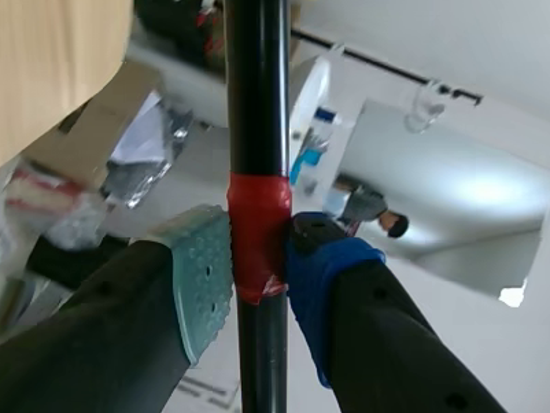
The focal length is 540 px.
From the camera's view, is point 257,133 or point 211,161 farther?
point 211,161

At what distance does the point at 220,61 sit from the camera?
7.176 feet

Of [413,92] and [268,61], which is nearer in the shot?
[268,61]

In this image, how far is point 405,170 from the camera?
2319 mm

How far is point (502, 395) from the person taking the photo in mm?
2127

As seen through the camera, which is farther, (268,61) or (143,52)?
(143,52)

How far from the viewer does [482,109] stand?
229.5 cm

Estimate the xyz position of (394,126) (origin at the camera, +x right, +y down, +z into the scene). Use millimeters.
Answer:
(524, -349, 2329)

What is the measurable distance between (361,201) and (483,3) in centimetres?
90.5

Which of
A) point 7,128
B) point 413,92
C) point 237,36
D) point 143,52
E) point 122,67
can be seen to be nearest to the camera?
point 237,36

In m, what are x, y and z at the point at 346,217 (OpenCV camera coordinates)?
(0.306, 0.046, 2.283)

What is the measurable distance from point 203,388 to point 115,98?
3.505ft

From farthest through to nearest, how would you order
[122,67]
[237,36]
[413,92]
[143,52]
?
[413,92] > [143,52] > [122,67] > [237,36]

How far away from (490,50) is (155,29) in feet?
4.170

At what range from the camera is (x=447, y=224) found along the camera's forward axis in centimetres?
228.4

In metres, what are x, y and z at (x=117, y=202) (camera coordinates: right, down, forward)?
(-0.545, -0.014, 1.902)

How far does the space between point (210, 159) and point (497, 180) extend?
1236 mm

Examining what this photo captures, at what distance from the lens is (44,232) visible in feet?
6.389

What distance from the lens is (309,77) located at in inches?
74.46

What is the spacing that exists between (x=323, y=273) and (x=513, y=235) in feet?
7.809

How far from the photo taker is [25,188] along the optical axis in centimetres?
180.4

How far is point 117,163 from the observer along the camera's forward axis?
6.181 ft

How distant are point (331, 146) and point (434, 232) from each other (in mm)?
580
